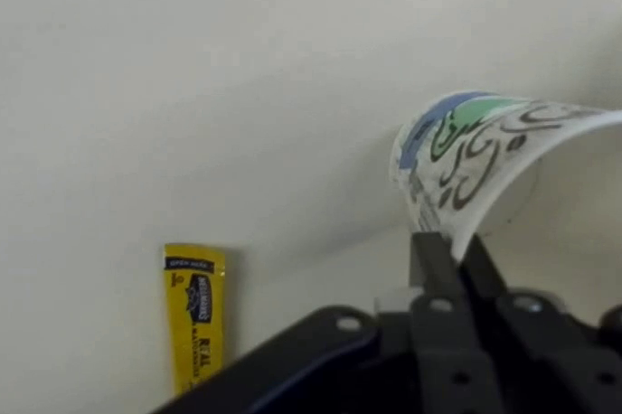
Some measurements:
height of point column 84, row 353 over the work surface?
0.000 m.

